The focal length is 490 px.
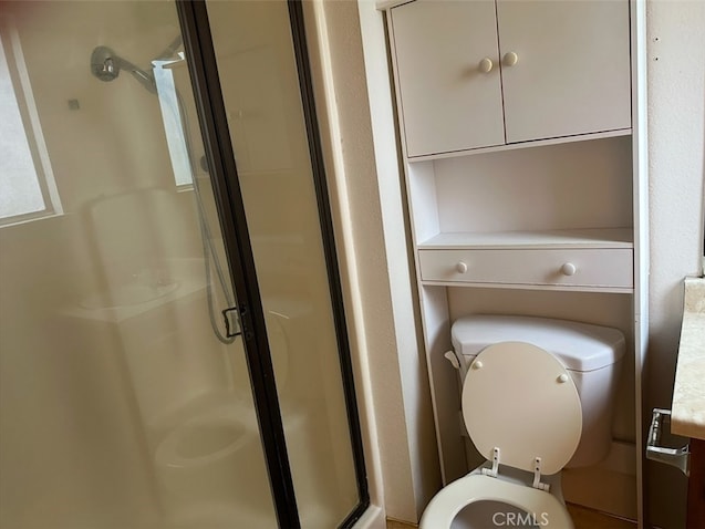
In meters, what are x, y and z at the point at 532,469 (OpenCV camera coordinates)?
(0.53, 0.60, 1.44)

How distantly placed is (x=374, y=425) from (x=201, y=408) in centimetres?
65

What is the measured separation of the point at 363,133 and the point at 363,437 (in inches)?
40.5

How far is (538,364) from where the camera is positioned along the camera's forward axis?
1414mm

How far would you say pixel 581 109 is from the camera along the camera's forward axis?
1248mm

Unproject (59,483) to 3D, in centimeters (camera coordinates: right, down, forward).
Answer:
(-62, 46, 102)

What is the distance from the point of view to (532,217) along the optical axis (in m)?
1.60

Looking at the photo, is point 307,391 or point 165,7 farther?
point 307,391

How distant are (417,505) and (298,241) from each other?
1.02m

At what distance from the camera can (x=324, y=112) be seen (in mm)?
1455

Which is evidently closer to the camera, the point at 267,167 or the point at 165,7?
the point at 165,7

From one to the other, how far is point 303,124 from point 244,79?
0.76 ft

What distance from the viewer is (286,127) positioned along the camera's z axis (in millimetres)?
1423

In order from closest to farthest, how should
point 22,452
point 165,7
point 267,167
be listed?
point 22,452 < point 165,7 < point 267,167

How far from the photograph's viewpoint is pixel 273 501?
1.45m

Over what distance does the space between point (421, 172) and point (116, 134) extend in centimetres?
92

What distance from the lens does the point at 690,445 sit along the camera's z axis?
0.87 m

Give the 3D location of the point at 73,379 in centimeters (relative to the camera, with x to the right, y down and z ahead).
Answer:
(-59, 24, 104)

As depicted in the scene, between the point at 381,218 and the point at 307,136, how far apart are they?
33 centimetres

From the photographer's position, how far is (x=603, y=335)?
1.46 metres

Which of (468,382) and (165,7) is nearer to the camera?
(165,7)

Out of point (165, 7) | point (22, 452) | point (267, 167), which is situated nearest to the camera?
point (22, 452)

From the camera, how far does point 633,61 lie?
1.17m
